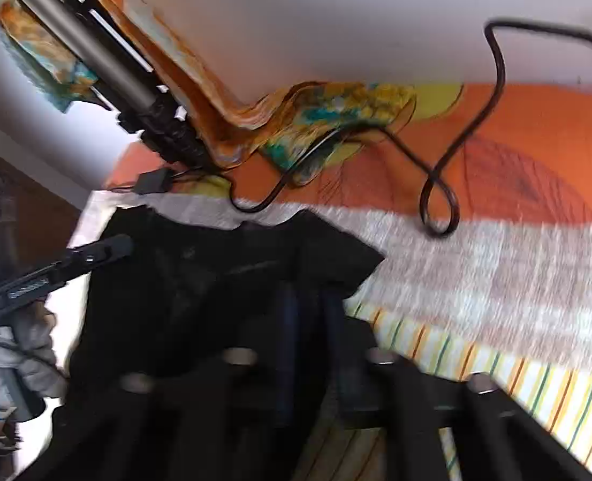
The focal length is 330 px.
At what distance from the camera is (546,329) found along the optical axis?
0.253ft

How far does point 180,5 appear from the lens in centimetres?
14.2

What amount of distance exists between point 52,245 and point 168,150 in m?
1.470

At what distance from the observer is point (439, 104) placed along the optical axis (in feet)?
0.440

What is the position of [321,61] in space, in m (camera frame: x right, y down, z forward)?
(0.013, -0.093, 0.157)

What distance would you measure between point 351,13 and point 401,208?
0.088m

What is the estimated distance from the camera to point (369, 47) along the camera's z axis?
13.7cm

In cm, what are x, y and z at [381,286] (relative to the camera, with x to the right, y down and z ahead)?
(3.1, 1.7, 11.7)

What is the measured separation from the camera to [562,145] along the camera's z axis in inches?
3.66

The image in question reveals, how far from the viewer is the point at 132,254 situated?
0.238 metres

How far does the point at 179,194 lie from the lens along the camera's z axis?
0.790 feet

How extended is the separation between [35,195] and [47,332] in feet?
4.744

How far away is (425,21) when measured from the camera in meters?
0.111

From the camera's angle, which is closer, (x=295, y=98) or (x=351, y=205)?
(x=351, y=205)

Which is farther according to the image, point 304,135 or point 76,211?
point 76,211

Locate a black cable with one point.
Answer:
(457, 143)

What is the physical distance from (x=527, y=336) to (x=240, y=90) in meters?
0.196

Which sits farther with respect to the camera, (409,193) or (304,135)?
(304,135)
